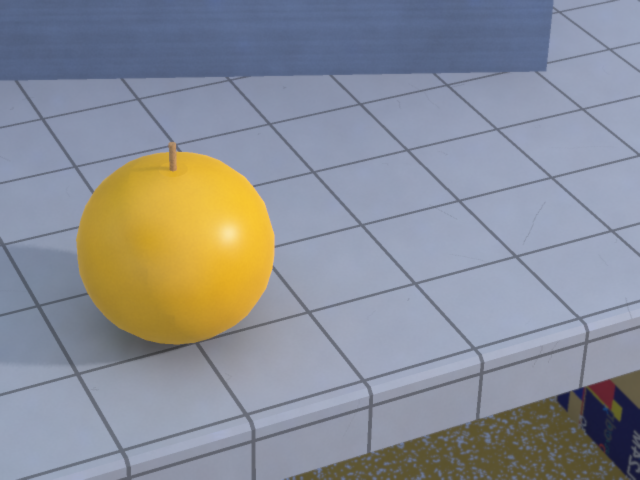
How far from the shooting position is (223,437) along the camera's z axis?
55.3cm

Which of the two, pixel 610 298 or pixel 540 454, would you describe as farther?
pixel 540 454

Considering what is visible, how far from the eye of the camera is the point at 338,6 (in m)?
0.746

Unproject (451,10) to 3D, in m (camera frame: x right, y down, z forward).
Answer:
(0.059, -0.104, 0.751)

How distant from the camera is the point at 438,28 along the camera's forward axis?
75.6cm

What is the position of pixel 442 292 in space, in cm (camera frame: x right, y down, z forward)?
(4.6, 2.0, 62.2)

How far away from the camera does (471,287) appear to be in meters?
0.625

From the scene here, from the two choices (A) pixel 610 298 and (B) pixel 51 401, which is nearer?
(B) pixel 51 401

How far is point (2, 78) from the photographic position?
755mm

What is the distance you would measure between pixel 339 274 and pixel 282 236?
0.034 meters

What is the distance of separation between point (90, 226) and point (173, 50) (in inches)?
7.98

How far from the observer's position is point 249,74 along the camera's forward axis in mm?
762

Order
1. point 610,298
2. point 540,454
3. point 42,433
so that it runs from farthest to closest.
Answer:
point 540,454 → point 610,298 → point 42,433

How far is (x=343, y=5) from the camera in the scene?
0.746 m

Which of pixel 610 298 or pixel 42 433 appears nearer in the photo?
pixel 42 433

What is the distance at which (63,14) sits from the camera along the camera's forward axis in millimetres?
739

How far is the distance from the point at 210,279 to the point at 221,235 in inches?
0.60

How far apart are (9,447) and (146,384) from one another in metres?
0.054

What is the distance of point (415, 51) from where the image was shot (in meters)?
0.762

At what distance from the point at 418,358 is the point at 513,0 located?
0.227 m

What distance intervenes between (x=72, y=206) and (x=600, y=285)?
211mm

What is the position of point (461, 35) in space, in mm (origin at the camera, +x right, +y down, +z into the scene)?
(65, -93, 759)

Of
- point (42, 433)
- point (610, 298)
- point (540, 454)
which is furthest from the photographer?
point (540, 454)
